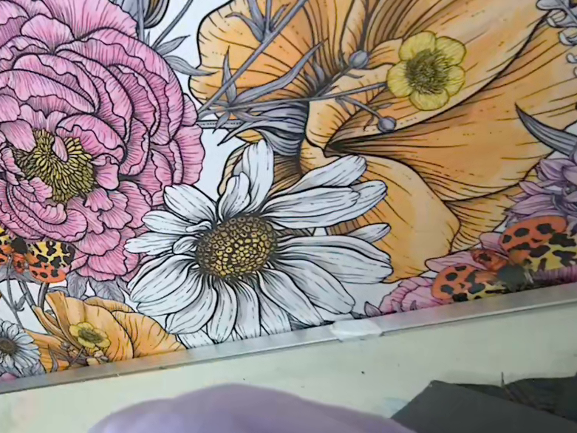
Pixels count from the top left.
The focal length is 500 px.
Prompt: Compute the norm of the vector from the surface at 301,181 to the surface at 111,346. Round it.
Response: 0.39 m

Prompt: dist the surface at 97,172 to the surface at 416,258? Round it.
Response: 0.35 m

Prompt: Determine whether the surface at 97,172 is positioned farther from the camera than the surface at 519,411.
Response: yes

Prompt: Distance between the surface at 270,213 and the surface at 352,186 please
Round it.
Response: 0.09 m

Prompt: How far away does the surface at 301,181 sit from the point where this was shot? Round it.
Response: 0.53 m

Prompt: What's the distance to the surface at 270,213 from the camera position? Round it.
Response: 0.55 m

Prompt: Which is nearer to us in this shot, the surface at 416,258 or the surface at 111,346?
Response: the surface at 416,258

Prompt: What depth would a depth sensor at the camera report for the surface at 352,186? Round it.
Response: 0.53 m

